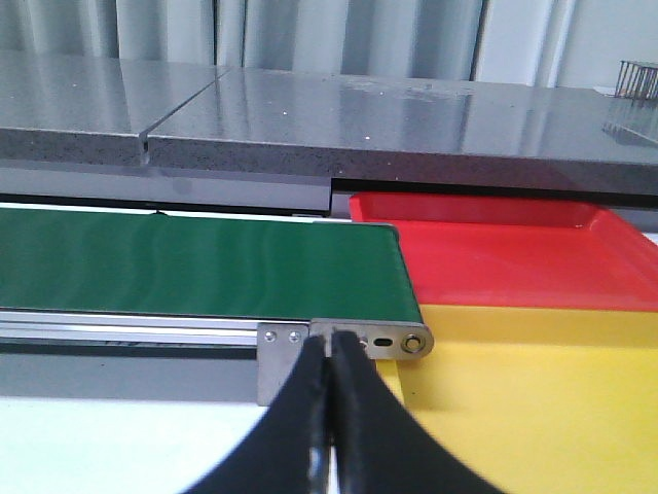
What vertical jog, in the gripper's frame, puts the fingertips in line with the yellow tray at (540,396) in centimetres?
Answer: down 16.7
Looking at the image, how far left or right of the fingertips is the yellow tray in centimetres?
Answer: right 15.0
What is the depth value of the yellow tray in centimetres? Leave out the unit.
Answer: 36.8
